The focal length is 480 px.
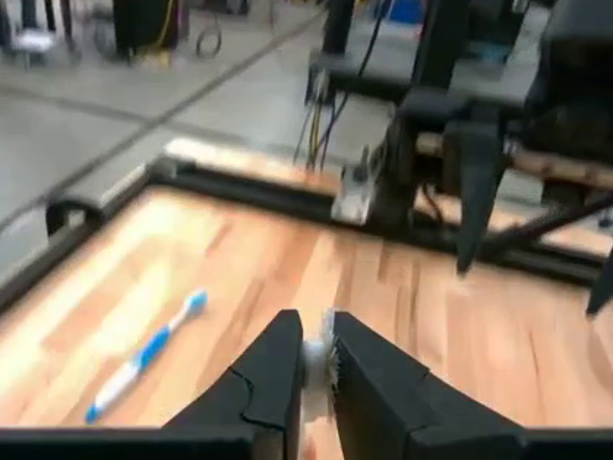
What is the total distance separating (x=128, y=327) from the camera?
18.45 inches

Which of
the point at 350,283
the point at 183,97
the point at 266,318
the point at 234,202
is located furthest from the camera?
the point at 183,97

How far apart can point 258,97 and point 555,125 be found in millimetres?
3723

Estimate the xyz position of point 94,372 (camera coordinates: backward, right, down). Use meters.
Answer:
(-0.417, -0.196, 0.131)

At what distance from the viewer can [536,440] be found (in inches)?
1.42

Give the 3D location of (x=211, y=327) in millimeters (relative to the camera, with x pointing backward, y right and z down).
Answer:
(-490, -101, 102)

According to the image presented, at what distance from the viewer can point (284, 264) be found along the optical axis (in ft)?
1.98

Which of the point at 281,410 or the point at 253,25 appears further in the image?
the point at 253,25

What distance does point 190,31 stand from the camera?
5.15 meters

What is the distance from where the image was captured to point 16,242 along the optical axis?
6.094ft

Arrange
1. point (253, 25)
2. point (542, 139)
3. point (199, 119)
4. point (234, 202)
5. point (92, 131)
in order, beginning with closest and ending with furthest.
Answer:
point (542, 139)
point (234, 202)
point (92, 131)
point (199, 119)
point (253, 25)

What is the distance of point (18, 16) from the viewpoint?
13.158 feet

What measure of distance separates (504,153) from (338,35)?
30.48 inches

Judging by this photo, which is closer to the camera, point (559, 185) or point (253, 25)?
point (559, 185)

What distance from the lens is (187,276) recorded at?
554 millimetres

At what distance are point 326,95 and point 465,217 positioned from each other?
790 mm

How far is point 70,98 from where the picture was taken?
323.5 centimetres

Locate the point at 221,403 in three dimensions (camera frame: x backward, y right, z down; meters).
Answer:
(-0.063, -0.012, 0.024)

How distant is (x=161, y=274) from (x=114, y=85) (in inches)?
137.97

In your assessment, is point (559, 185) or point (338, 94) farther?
point (338, 94)

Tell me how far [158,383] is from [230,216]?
30.6cm

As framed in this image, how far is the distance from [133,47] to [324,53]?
3.78 m

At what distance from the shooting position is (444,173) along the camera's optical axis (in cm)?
28.9
